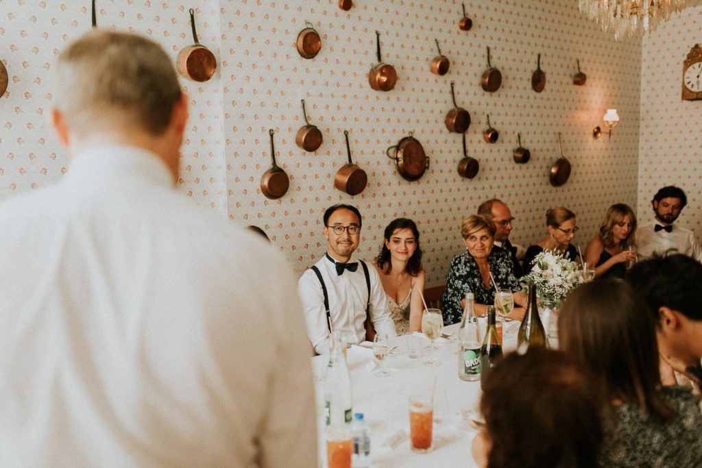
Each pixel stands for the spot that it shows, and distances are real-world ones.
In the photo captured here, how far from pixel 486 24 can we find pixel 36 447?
15.3 feet

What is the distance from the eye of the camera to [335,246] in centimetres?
340

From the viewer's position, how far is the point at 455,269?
3811 mm

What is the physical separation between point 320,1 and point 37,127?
6.29 feet

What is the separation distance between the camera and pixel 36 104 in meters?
2.87

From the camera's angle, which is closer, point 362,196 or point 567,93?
point 362,196

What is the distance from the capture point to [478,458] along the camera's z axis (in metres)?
1.46

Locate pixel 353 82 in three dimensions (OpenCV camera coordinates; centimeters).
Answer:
(2, -106, 390)

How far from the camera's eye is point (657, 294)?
1786 millimetres

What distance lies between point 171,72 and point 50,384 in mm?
493

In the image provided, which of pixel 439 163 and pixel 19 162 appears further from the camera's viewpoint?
pixel 439 163

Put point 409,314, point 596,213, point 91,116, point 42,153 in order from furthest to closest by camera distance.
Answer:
point 596,213
point 409,314
point 42,153
point 91,116

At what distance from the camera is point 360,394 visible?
6.81 ft

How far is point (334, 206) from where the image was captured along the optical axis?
11.3 ft

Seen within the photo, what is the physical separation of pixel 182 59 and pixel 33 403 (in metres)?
2.74

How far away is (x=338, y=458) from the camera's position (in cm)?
151

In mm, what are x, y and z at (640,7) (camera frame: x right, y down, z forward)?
(1616, -1266, 3121)

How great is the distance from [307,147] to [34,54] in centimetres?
159

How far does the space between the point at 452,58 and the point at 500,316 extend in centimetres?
231

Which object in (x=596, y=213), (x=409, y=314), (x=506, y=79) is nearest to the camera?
(x=409, y=314)

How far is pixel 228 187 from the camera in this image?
339 cm

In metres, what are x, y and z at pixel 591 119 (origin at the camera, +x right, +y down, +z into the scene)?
(2.47, -1.18, 5.75)

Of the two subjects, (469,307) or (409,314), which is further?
(409,314)
